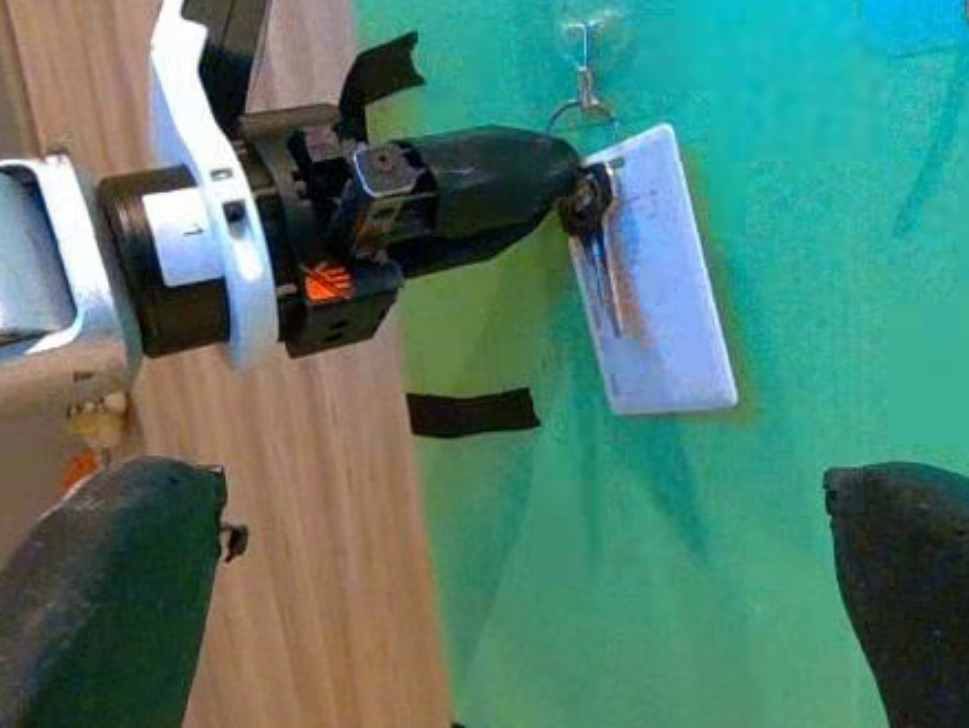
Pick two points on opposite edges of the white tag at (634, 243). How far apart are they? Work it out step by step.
Real size ≈ 8.3 cm
Opposite edges: (612, 150), (675, 412)
Size in pixels = √((675 - 612)² + (412 - 150)²) = 269 px
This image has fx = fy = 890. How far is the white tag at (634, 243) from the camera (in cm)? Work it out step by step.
Depth = focal length · real size / size in pixels = 890 · 8.3 / 269 = 27.5 cm
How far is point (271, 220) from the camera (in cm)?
22.1
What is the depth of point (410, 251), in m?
0.24
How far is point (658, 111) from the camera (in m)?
0.26
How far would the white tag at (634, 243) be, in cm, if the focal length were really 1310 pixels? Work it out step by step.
Depth = focal length · real size / size in pixels = 1310 · 8.3 / 269 = 40.4 cm
